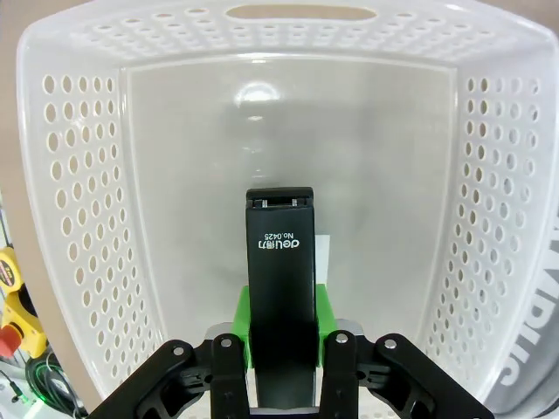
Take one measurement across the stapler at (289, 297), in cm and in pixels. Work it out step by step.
Actual size ≈ 2.6 cm
Edge pixels: (248, 299), (316, 297)
Apparent size = √((316 - 248)² + (299 - 297)²) = 68 px
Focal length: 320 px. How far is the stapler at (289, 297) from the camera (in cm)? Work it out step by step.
Distance = focal length × actual size / apparent size = 320 × 2.6 / 68 = 12.2 cm
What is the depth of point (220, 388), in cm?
8.0
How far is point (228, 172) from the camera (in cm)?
16.9
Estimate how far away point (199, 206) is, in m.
0.175
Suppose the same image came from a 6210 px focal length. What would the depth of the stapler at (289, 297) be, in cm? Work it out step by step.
Distance = focal length × actual size / apparent size = 6210 × 2.6 / 68 = 237.4 cm
